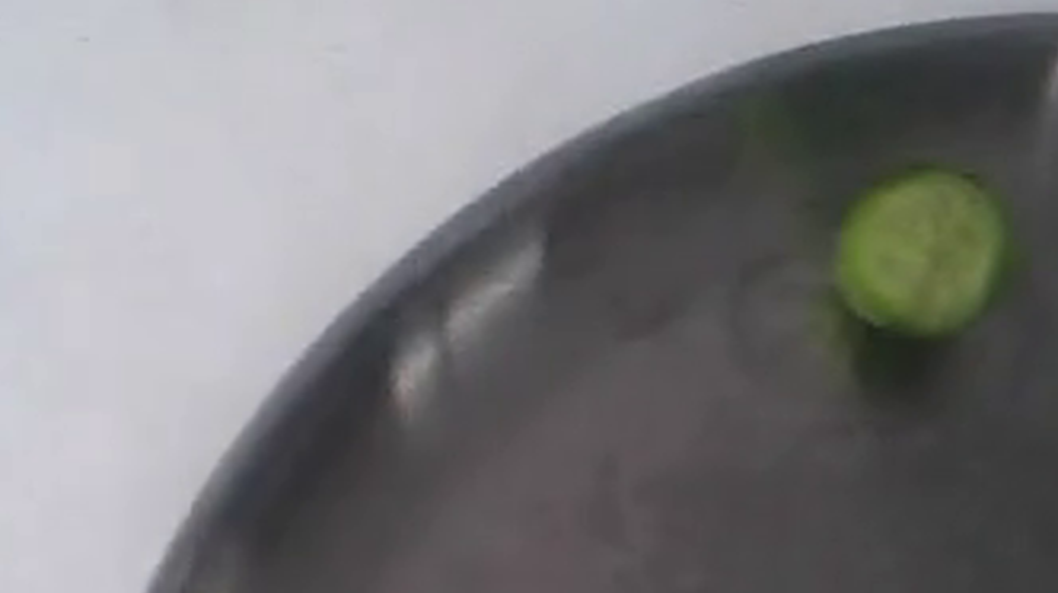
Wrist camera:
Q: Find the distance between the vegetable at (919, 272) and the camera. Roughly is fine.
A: Around 21 centimetres.
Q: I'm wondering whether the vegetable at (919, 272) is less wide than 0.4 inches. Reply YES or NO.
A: NO.
